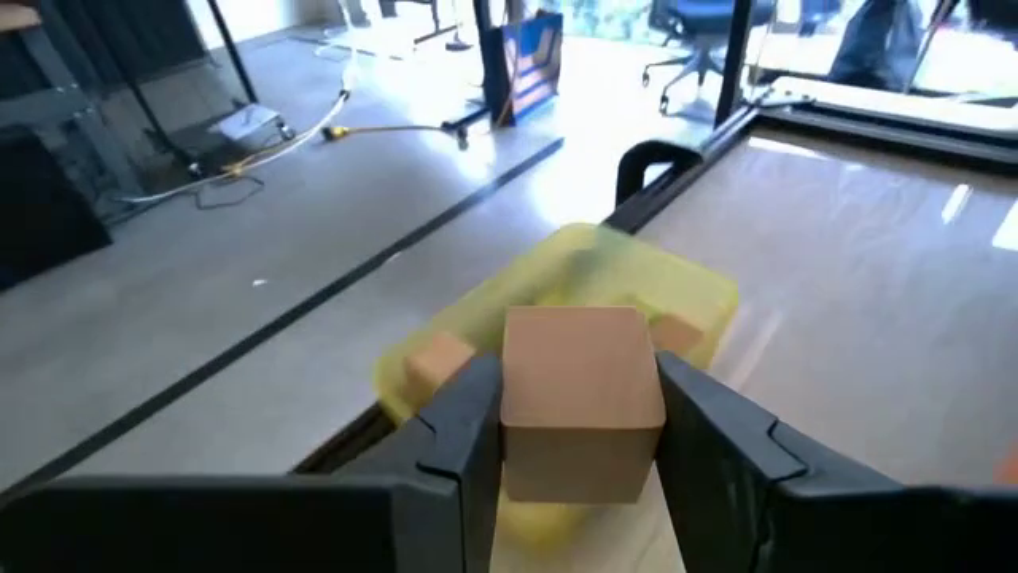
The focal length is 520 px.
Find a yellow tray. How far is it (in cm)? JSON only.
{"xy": [592, 268], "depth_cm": 36.6}
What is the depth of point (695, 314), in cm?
32.0
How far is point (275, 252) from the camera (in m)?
2.050
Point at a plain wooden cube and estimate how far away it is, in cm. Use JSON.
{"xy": [581, 387], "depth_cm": 9.3}
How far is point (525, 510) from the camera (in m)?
0.217
